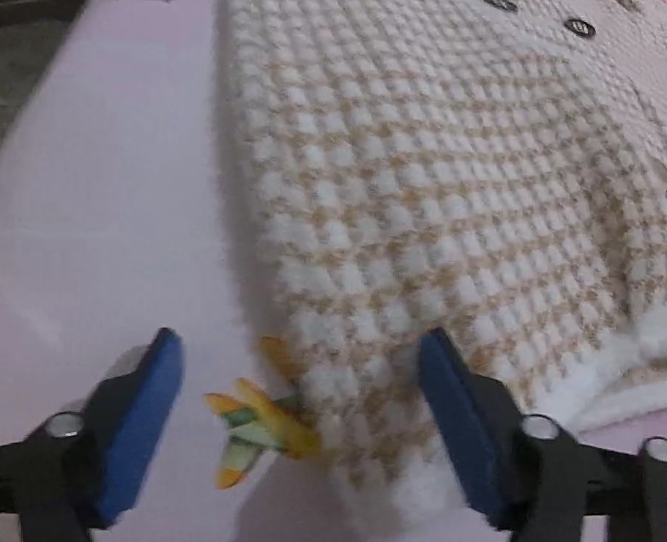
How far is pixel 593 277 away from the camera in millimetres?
158

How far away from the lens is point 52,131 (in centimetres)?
14.0

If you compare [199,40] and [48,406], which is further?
[199,40]

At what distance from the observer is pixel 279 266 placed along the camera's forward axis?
0.126 meters

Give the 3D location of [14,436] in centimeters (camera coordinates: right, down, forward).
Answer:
(-9.0, 5.1, 10.0)

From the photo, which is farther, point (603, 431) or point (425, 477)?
point (603, 431)

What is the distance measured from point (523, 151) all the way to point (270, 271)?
118 millimetres

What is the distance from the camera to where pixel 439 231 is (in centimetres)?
13.7

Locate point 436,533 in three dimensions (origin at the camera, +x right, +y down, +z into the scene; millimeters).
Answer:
(33, 81, 119)

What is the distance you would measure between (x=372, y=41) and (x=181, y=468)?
0.567ft

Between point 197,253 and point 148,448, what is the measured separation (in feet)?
0.224

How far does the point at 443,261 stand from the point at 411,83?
7.8 cm

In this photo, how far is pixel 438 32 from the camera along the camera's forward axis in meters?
0.204

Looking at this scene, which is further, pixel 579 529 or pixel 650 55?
pixel 650 55

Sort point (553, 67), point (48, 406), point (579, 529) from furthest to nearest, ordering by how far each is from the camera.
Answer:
point (553, 67) → point (48, 406) → point (579, 529)

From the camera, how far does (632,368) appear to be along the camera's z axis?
0.143 meters

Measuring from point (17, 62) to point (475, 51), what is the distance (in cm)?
95.7

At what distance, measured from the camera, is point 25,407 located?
105 millimetres

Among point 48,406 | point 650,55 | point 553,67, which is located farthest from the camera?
point 650,55

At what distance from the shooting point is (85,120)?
0.476 feet

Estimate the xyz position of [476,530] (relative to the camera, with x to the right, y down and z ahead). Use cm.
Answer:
(4.7, 8.4, 12.3)

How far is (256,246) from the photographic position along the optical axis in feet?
0.468

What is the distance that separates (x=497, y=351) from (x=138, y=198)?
124 millimetres
